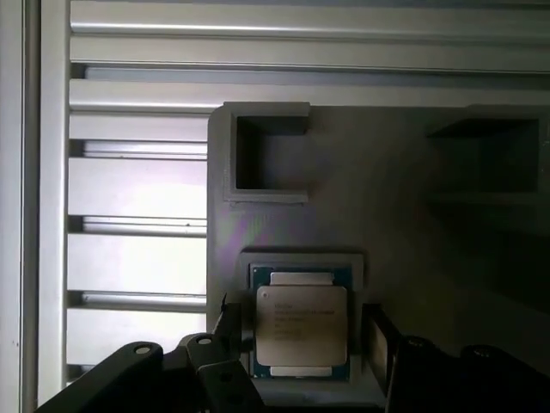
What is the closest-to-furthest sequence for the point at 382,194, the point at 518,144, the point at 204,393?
the point at 204,393
the point at 518,144
the point at 382,194

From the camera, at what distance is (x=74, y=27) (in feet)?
0.566

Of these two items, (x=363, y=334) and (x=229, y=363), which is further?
(x=363, y=334)

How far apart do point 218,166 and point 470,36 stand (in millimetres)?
142

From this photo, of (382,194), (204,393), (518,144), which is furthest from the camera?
(382,194)

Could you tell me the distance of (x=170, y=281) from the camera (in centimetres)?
17.6

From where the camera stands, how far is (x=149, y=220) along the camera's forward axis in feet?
0.577

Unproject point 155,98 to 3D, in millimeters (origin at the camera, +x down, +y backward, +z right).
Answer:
(-57, -173, -62)

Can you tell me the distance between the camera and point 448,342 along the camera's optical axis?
17.1 cm

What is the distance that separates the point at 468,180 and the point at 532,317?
0.076m

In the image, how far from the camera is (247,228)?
0.546 ft

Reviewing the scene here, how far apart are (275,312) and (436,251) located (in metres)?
0.084

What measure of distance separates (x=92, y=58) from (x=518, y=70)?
21.7 cm

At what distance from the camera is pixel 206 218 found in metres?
0.169

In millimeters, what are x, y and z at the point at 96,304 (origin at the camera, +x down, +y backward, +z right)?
(50, -179, -95)

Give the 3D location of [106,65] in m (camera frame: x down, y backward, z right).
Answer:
(-0.074, -0.173, -0.087)

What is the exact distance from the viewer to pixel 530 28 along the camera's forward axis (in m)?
0.168

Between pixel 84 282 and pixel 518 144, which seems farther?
pixel 84 282

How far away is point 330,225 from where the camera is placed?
16.7 cm

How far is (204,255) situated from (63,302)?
80 millimetres

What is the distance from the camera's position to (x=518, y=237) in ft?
0.522

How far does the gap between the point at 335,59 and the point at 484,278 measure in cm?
13.2

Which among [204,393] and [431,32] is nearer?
[204,393]
